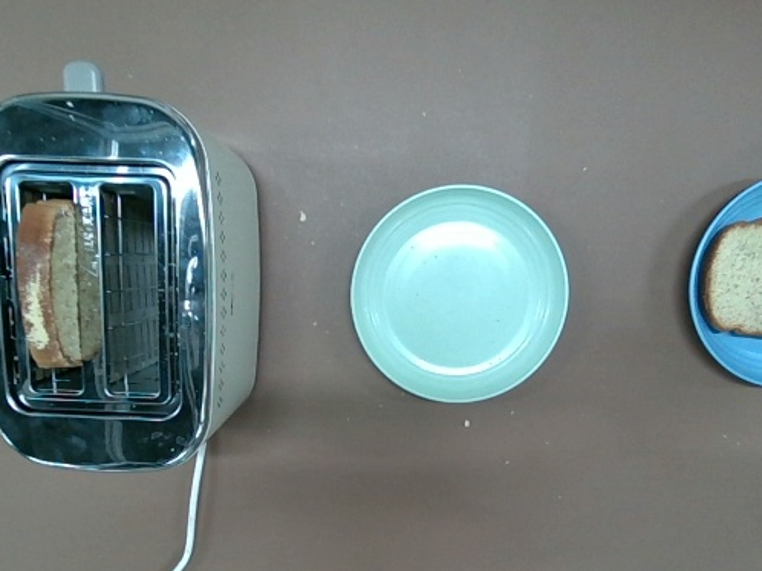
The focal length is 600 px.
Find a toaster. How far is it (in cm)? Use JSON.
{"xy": [164, 198], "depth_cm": 37.6}
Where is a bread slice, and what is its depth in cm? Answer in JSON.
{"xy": [750, 302], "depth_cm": 54.5}
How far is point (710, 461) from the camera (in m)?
0.595
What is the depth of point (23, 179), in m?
0.373
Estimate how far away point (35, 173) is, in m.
0.372
